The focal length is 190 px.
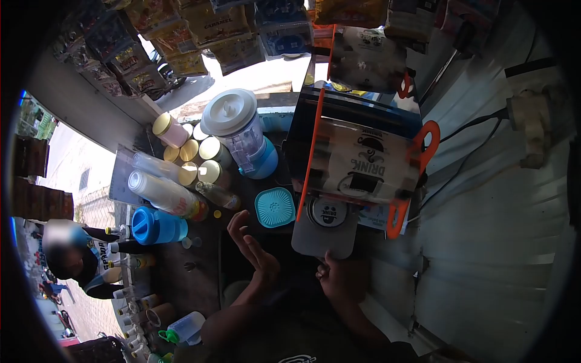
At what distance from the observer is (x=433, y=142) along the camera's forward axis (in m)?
0.16

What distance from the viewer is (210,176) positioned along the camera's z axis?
57.3 centimetres

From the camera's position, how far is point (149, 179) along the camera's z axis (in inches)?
14.33

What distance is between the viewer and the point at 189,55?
0.26 metres

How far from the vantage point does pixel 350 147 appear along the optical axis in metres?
0.19

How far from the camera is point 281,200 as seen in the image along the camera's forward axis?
2.191 feet

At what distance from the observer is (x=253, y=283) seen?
1.114 feet

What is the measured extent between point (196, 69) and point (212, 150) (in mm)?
333

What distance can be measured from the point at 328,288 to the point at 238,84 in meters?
2.15

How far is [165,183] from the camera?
0.43 metres

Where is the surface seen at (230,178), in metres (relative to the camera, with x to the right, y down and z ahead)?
(-0.252, -0.020, 0.680)

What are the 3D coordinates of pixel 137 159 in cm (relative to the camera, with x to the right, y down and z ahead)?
(-49.5, -7.6, 41.7)

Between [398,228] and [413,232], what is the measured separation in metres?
0.47

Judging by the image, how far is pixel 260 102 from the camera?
668 millimetres

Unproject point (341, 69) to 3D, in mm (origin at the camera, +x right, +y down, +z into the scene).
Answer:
(76, -194, 270)

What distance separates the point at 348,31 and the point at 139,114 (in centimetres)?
77.2
